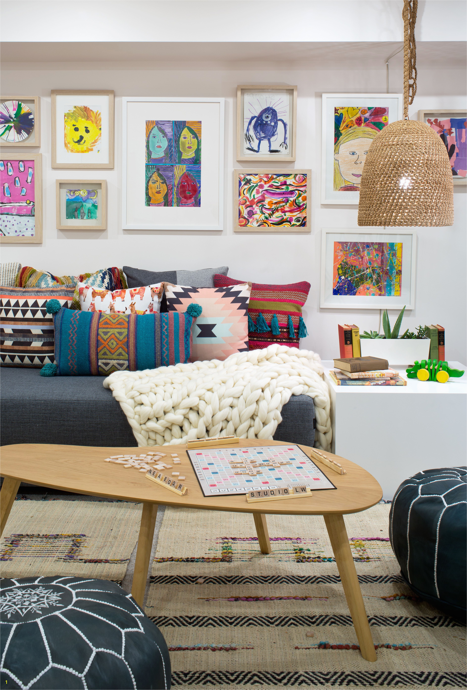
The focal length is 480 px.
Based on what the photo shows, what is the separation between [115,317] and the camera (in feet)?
7.09

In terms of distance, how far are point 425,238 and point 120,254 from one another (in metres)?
1.73

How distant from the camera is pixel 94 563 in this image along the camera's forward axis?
148cm

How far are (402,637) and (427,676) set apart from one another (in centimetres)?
11

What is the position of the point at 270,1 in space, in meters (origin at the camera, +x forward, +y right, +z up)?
(2.38, 0.18, 1.69)

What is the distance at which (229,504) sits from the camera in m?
1.07

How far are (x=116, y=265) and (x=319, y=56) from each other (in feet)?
5.18

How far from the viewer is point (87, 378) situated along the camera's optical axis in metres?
2.11

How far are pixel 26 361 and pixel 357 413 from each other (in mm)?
1519

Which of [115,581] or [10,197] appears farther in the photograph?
[10,197]

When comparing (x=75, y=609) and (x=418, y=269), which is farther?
(x=418, y=269)

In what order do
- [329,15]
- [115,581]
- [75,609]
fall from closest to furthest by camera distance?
[75,609] → [115,581] → [329,15]

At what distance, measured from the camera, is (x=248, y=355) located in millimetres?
2107

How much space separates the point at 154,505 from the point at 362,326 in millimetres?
1890

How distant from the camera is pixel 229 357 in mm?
2188

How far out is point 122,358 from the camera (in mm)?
2117

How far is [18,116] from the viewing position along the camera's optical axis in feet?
8.89

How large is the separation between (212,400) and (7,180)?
188cm

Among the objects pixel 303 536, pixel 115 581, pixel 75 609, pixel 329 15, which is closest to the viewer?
pixel 75 609

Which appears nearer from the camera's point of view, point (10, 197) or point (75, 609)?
point (75, 609)

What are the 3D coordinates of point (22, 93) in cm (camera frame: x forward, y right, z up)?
(272, -119, 141)

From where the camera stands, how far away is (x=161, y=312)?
2408 mm

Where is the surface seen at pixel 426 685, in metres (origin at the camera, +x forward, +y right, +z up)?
(1.04, 0.42, -0.73)
